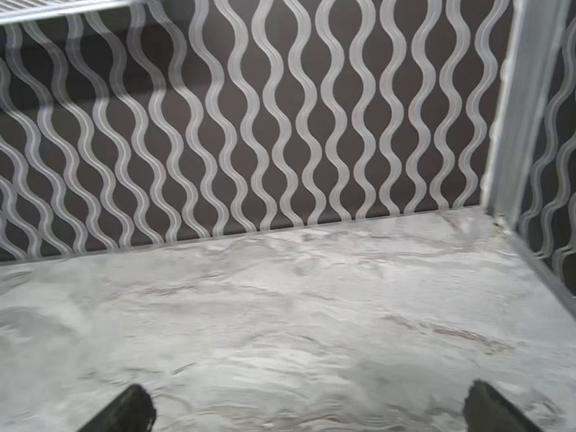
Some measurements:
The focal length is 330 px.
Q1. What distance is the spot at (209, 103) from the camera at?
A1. 47.0 cm.

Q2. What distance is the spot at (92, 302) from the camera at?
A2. 45.4 cm.

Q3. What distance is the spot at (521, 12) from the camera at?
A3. 38.8 cm.

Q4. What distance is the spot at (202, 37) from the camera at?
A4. 42.9 cm.

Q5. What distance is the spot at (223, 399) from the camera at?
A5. 31.1 cm.

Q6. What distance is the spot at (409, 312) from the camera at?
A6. 35.4 cm.

